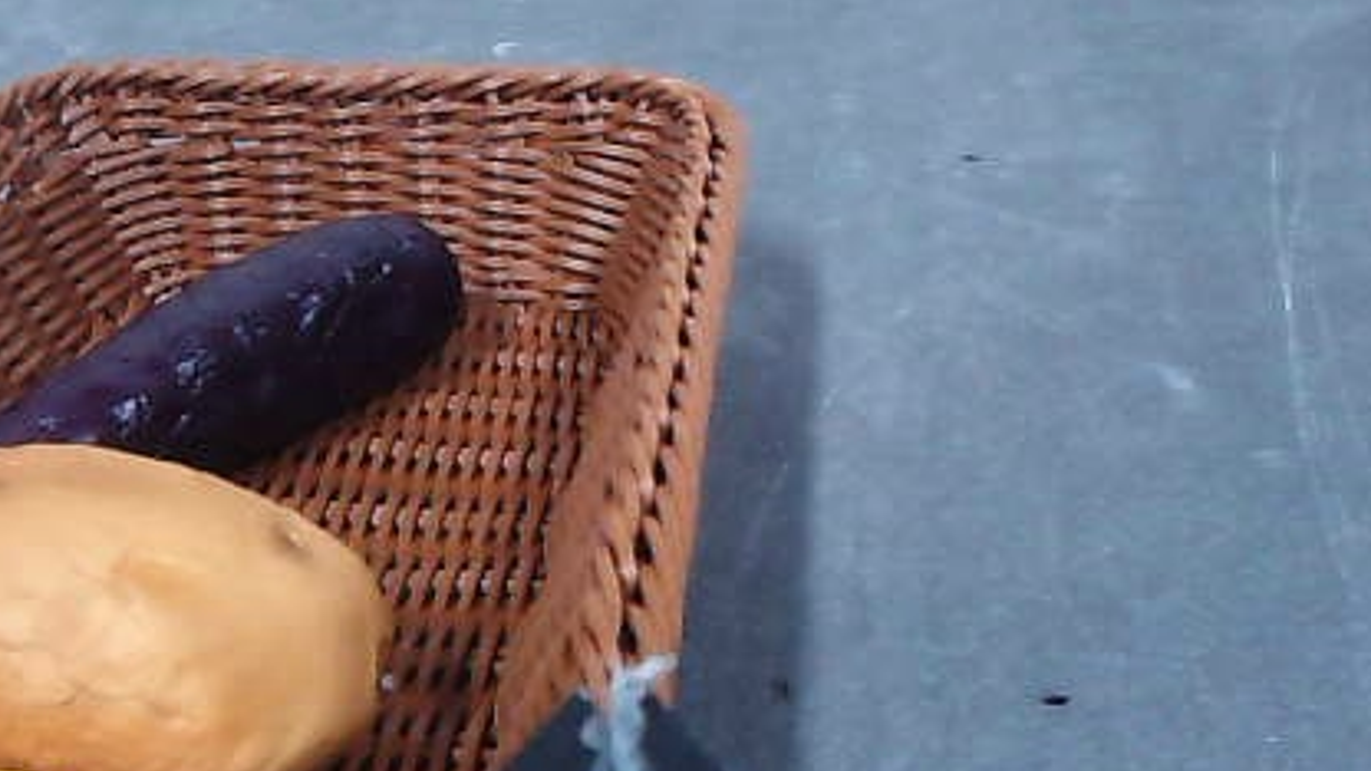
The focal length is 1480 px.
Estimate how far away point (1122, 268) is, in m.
0.417
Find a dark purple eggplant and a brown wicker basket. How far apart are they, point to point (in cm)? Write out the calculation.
Dark purple eggplant: pixel (308, 327), depth ≈ 31.9 cm
Brown wicker basket: pixel (519, 492), depth ≈ 32.7 cm
Difference across the image ≈ 5.7 cm
Depth difference = 32.7 - 31.9 = 0.8 cm
Total distance = sqrt(difference across the image^2 + depth difference^2) = sqrt(5.7^2 + 0.8^2) = 5.8 cm
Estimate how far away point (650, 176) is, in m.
0.356
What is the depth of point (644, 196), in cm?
35.8
